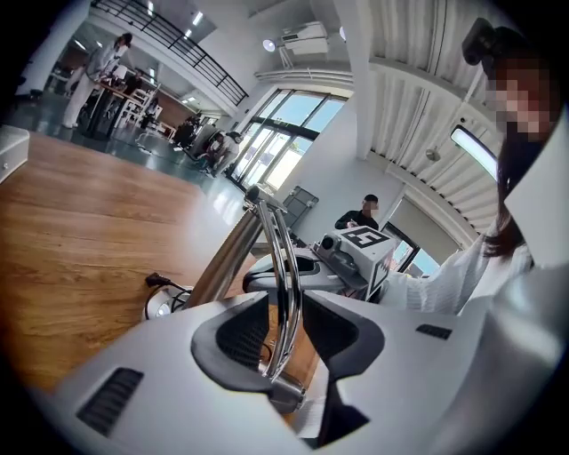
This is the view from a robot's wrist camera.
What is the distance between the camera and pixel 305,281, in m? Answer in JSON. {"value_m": 0.135}
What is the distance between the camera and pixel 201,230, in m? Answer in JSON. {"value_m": 0.455}
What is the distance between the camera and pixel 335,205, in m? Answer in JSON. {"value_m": 2.675}
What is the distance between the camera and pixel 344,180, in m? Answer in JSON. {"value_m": 2.647}
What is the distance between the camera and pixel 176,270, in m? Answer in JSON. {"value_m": 0.261}
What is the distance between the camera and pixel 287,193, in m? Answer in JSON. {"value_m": 3.166}
